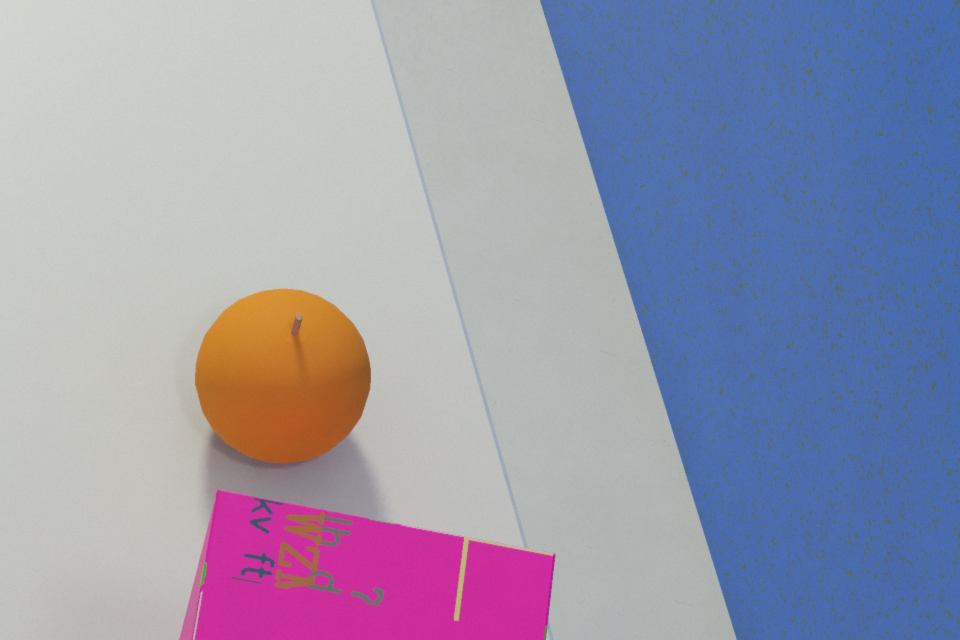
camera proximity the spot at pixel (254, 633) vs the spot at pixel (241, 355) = spot at pixel (254, 633)
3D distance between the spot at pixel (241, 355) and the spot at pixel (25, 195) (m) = 0.13
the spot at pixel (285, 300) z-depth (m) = 1.31
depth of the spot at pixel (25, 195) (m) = 1.38
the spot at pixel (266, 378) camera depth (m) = 1.29
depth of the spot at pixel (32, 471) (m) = 1.32
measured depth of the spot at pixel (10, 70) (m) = 1.40
